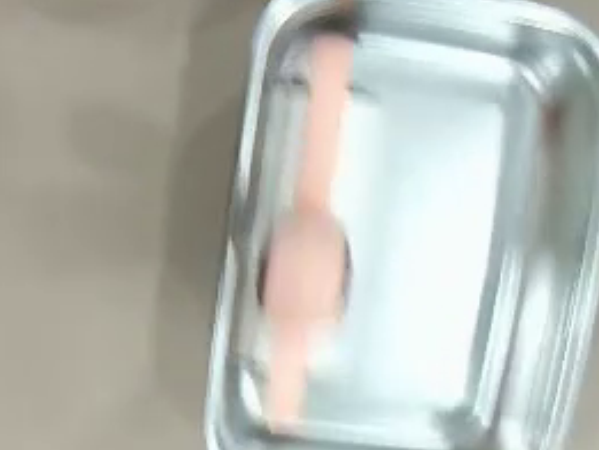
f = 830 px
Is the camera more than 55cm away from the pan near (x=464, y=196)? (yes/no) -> No.
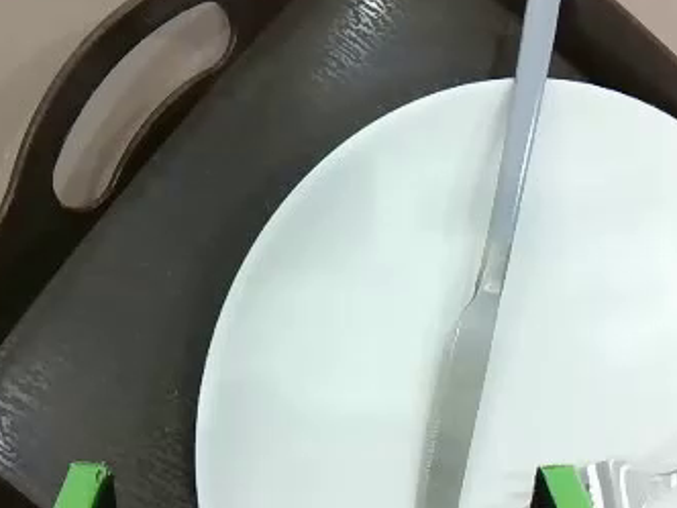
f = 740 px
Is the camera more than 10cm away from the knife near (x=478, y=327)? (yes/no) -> Yes.
